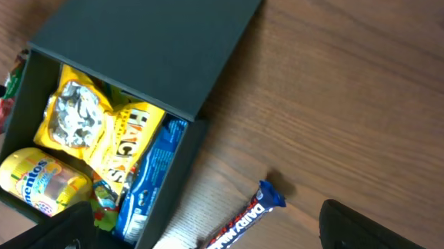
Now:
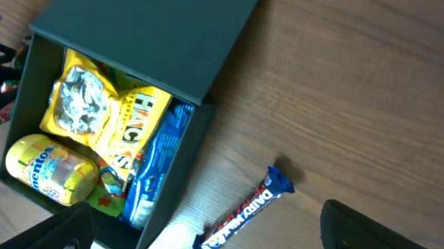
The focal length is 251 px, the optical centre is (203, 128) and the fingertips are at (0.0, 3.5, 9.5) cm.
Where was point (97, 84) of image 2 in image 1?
[92, 98]
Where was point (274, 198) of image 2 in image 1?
[266, 212]
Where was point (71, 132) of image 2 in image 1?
[65, 146]
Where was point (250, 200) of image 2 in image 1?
[242, 214]
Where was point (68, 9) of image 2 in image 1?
[65, 26]
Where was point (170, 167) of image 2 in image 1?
[163, 181]
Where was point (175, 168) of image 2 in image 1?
[168, 182]
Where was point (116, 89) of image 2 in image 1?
[111, 104]
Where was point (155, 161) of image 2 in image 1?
[149, 175]
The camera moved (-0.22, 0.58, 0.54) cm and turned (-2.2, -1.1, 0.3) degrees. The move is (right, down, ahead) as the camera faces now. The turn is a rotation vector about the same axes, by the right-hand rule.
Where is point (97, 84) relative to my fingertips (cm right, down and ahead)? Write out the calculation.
Match in image 1: (92, 98)
Lens distortion: small
Corrected for the turn = (92, 98) rotated by (2.2, 1.1, -0.3) degrees = (97, 89)
Shift in y = 89 - 84 = 5 px, too small to triangulate
Estimated depth ≈ 27.7 cm
Right of the camera ≈ -11.8 cm
Down from the camera ≈ -5.0 cm
Offset = (right, down, depth) - fingertips = (-11.8, -5.0, 27.7) - (0.0, 3.5, 9.5) = (-11.8, -8.5, 18.2) cm
Between the fingers? no
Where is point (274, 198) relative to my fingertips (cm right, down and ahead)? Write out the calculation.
Match in image 1: (266, 212)
Lens distortion: small
Corrected for the turn = (266, 212) rotated by (2.2, 1.1, -0.3) degrees = (271, 201)
Shift in x = 271 - 274 = -3 px, too small to triangulate
Estimated depth ≈ 26.6 cm
Right of the camera = (x - centre x) × depth / focal length = (274 - 203) × 26.6 / 251 = 7.5 cm
Down from the camera = (y - centre y) × depth / focal length = (198 - 128) × 26.6 / 251 = 7.4 cm
Offset = (right, down, depth) - fingertips = (7.5, 7.4, 26.6) - (0.0, 3.5, 9.5) = (7.5, 3.9, 17.1) cm
Between the fingers? no
